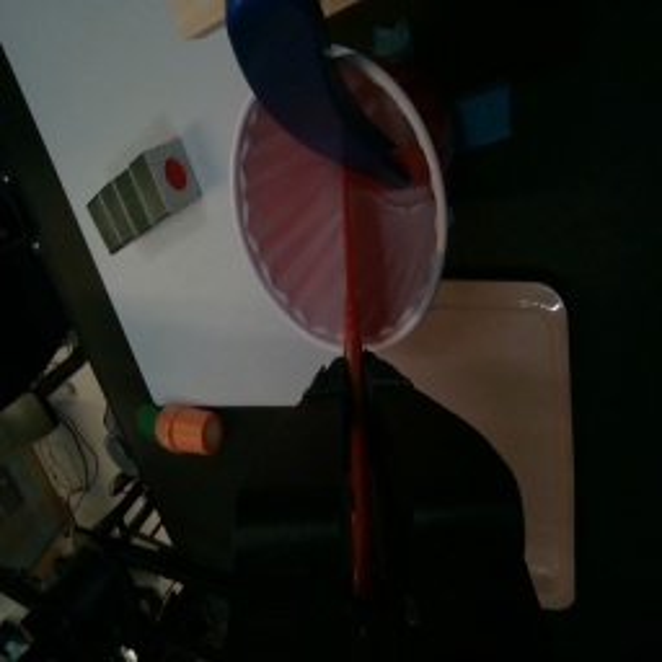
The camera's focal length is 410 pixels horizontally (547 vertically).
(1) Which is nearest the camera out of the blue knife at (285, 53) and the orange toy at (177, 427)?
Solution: Should be the blue knife.
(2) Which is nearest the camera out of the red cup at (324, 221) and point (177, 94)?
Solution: Should be the red cup at (324, 221).
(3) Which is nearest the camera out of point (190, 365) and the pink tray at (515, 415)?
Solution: Should be the pink tray at (515, 415).
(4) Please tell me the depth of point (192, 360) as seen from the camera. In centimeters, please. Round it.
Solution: About 42 centimeters.
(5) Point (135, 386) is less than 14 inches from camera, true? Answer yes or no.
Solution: no
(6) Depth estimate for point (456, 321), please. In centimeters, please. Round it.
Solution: It's roughly 27 centimeters from the lens.
